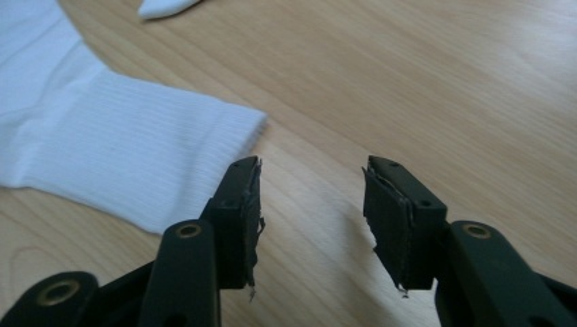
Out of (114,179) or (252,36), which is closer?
(114,179)

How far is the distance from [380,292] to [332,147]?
65 mm

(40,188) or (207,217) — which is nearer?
(207,217)

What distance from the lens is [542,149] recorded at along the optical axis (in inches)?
5.29

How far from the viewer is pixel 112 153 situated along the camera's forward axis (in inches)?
5.74

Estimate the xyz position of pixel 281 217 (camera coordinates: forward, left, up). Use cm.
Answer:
(13.0, 0.3, -2.4)

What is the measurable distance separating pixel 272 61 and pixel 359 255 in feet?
0.369

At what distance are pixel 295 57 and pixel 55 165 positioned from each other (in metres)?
0.137

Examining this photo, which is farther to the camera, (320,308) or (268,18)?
(268,18)

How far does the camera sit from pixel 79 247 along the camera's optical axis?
0.131m

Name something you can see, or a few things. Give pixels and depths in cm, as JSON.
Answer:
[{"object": "ribbed cuff", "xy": [136, 149], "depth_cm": 14.5}]

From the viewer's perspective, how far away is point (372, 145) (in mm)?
141

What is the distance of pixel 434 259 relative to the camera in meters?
0.074

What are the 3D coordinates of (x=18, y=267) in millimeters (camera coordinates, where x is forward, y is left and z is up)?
(130, 119, -46)

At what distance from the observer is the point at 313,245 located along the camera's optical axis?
0.124m

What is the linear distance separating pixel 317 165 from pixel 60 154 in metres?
0.130

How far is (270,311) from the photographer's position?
0.115 meters

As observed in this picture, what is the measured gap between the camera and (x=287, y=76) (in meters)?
0.163
